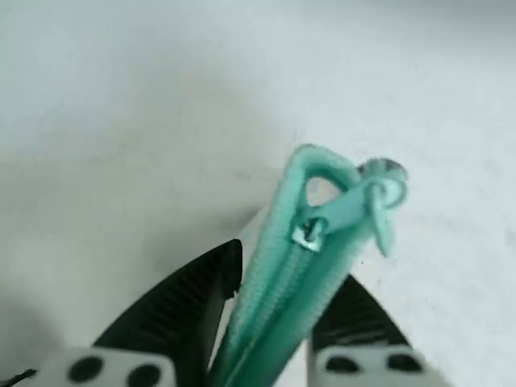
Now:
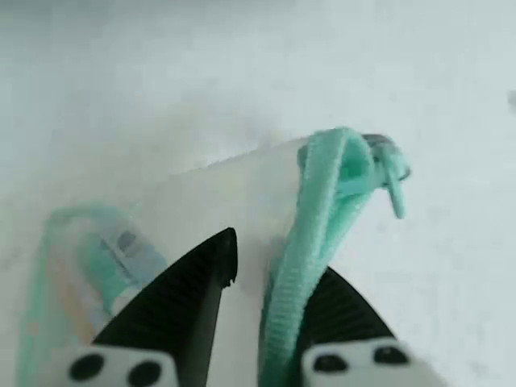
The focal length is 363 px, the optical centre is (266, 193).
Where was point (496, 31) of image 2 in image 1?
out of view
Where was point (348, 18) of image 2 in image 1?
out of view
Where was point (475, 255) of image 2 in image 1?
out of view
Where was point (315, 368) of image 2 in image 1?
on the gripper
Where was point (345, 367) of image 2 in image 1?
on the gripper
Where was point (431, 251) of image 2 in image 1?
out of view
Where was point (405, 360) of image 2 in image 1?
on the gripper
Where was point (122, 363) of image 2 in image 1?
on the gripper
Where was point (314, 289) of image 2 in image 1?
on the gripper
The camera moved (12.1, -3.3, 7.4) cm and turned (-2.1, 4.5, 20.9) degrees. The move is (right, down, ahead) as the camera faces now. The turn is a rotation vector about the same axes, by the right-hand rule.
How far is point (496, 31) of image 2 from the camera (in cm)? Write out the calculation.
Same point in image 1: out of view, so can't triangulate
Estimated depth: about 22.1 cm
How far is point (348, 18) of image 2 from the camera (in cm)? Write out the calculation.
Same point in image 1: out of view, so can't triangulate
Estimated depth: about 22.2 cm
